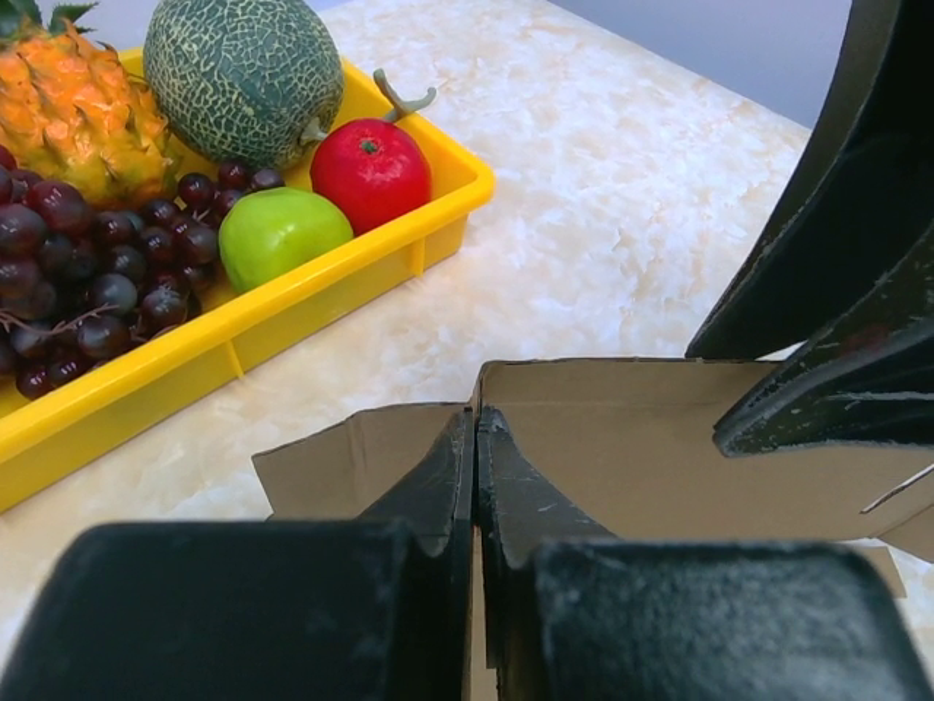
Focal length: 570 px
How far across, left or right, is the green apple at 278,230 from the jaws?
That's 4.1 inches left.
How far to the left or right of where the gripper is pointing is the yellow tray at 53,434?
My estimate is 7.1 inches left.
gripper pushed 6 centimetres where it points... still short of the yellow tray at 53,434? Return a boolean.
False
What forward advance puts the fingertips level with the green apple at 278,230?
Still 6.1 inches.
